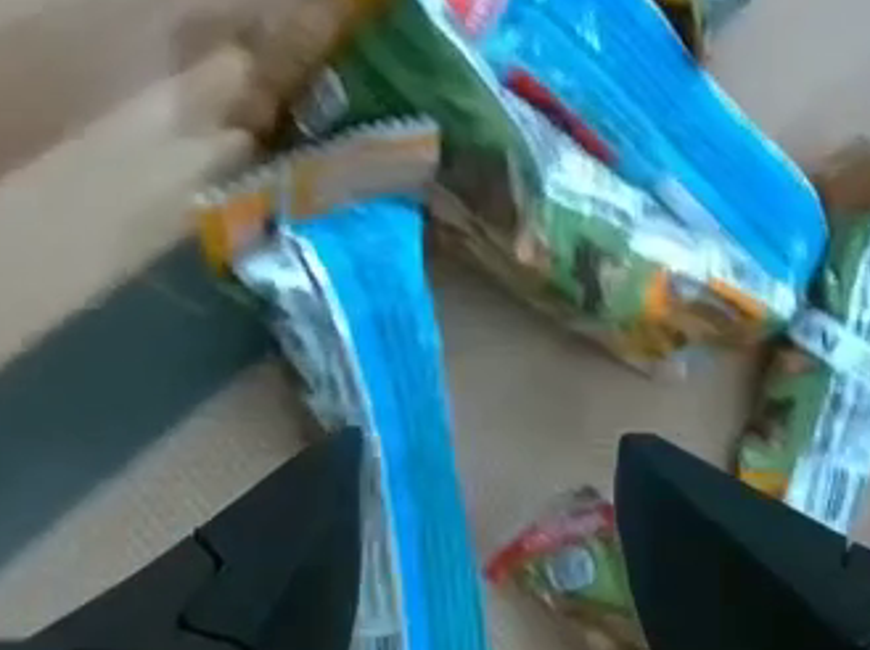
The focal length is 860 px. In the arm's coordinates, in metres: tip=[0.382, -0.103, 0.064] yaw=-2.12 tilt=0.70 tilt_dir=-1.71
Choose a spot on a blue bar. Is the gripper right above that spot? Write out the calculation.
Blue bar: pixel (400, 397)
Going straight down, the gripper lands at: (381, 438)
Offset right in the image ≈ 0.004 m
Offset up in the image ≈ 0.006 m
Image right, in the arm's axes = (cos(yaw), sin(yaw)) = (cos(-2.12), sin(-2.12)) = (-0.522, -0.853)
Image up, in the arm's axes = (-sin(yaw), cos(yaw)) = (0.853, -0.522)
Move = offset right * image right + offset up * image up = 0.004 * (-0.522, -0.853) + 0.006 * (0.853, -0.522) = (0.003, -0.007) m
Target = tip + move = (0.382, -0.103) + (0.003, -0.007) = (0.385, -0.110) m
Distance to move = sqrt(0.003^2 + (-0.007)^2) = 0.008 m
Lined up (within 0.02 m)? 0.008 < 0.02, so yes
